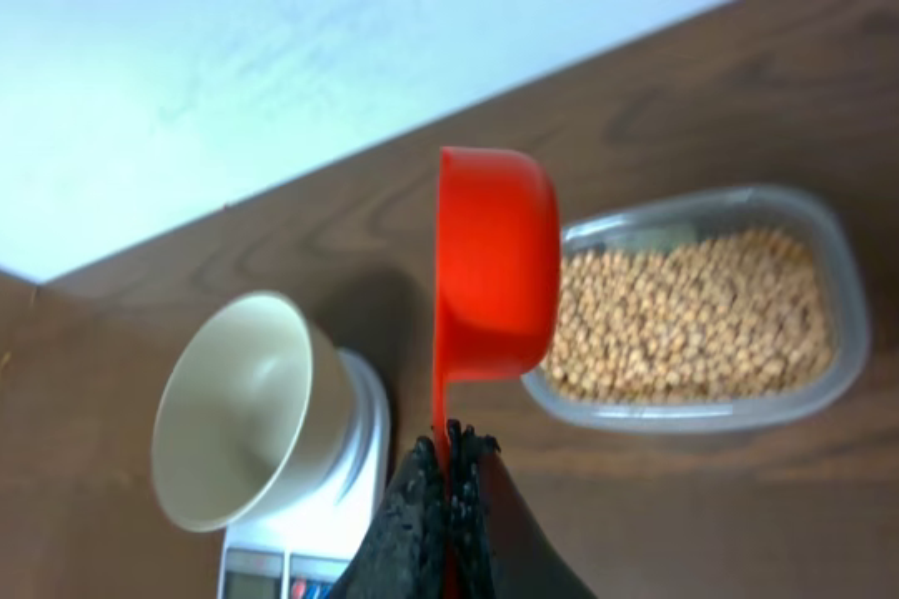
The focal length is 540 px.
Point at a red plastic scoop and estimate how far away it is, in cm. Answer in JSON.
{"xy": [496, 210], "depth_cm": 9.9}
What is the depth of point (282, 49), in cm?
47.9
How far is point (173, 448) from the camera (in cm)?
41.4
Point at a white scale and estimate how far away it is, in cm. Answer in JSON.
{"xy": [290, 549], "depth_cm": 40.3}
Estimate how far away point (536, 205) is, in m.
0.101
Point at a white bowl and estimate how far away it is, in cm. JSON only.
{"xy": [257, 406], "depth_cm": 45.2}
